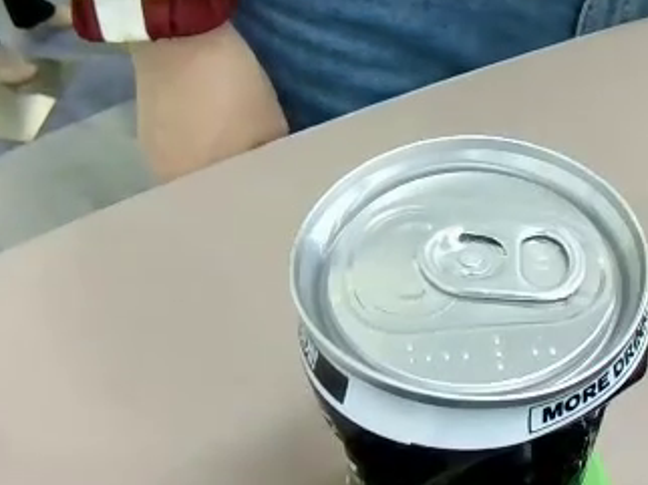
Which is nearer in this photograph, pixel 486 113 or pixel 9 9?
pixel 486 113

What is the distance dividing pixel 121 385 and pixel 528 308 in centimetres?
17.1

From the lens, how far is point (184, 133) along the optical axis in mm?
405

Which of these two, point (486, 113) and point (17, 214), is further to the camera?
point (17, 214)

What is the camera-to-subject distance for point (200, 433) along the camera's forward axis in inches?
8.90

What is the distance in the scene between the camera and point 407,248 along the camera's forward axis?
10.9cm

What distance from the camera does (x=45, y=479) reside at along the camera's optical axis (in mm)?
215

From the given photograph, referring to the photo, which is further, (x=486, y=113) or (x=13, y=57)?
(x=13, y=57)

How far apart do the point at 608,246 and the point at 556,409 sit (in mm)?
27

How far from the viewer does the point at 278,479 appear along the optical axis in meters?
0.217

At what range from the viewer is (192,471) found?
0.717 ft

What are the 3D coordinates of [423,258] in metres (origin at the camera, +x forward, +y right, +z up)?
(0.107, 0.015, -0.002)

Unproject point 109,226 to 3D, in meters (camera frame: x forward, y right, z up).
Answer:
(0.276, -0.083, 0.007)

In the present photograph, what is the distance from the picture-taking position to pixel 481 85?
0.329 m

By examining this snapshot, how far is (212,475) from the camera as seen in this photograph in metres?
0.217

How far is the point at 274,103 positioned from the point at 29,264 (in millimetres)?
203

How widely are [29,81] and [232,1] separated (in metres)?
1.493

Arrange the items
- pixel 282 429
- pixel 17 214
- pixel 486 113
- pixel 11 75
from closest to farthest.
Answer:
pixel 282 429
pixel 486 113
pixel 17 214
pixel 11 75

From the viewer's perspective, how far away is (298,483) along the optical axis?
216mm

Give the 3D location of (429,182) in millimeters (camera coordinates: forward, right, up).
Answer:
(116, 17, 10)

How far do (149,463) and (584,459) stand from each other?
5.99 inches

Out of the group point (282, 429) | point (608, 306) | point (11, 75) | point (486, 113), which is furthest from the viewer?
point (11, 75)

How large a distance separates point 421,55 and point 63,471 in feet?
0.945
